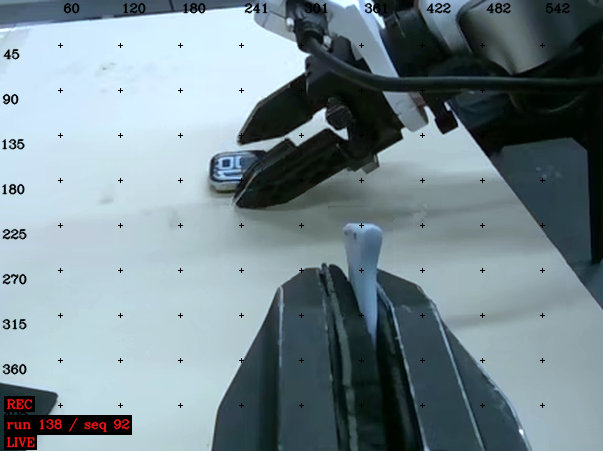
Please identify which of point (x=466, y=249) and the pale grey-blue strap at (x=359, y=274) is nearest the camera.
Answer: That would be the pale grey-blue strap at (x=359, y=274).
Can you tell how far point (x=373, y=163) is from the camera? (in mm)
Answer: That's 311 mm.
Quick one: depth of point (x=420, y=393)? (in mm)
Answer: About 61 mm from the camera.
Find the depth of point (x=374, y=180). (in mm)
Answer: 335 mm or so.
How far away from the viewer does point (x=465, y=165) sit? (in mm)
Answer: 346 mm, roughly.
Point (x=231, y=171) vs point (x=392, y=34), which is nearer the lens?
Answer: I'd say point (x=392, y=34).
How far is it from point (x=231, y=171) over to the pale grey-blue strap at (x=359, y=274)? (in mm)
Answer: The distance is about 256 mm.
